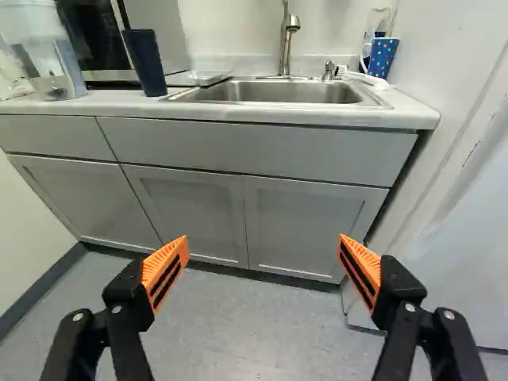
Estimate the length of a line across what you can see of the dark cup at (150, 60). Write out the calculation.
Real size: about 7.8 cm
Edge pixels: (133, 64), (160, 58)
Apparent size = sqrt((160 - 133)^2 + (64 - 58)^2) = 28 px
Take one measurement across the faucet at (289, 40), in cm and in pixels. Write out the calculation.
Real size: about 23.3 cm
Edge pixels: (287, 75), (291, 14)
Apparent size = sqrt((291 - 287)^2 + (75 - 14)^2) = 61 px
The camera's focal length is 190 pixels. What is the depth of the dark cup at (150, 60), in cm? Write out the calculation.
Distance = focal length * real size / apparent size = 190 * 7.8 / 28 = 52.9 cm
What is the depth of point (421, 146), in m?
0.469
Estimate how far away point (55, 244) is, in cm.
98.8
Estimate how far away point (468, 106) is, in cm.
33.6
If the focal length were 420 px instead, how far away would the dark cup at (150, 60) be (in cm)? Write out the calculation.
Distance = focal length * real size / apparent size = 420 * 7.8 / 28 = 117.0 cm
